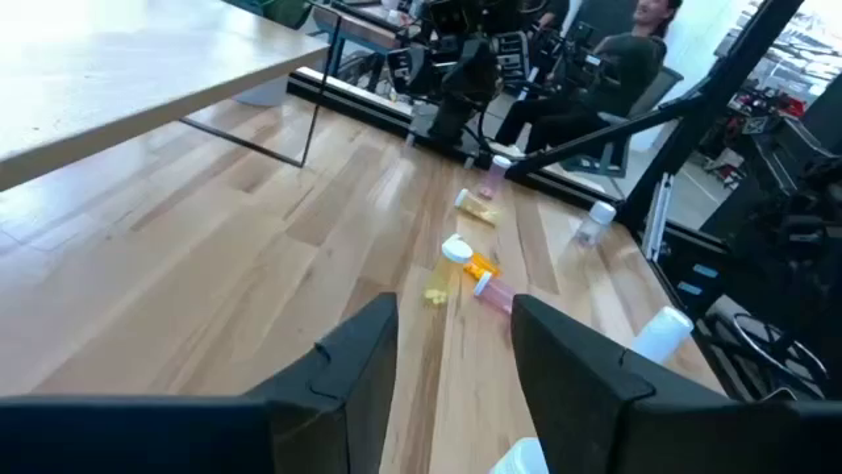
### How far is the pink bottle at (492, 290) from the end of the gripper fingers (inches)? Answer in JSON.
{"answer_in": 13.1}

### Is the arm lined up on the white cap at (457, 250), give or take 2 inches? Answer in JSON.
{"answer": false}

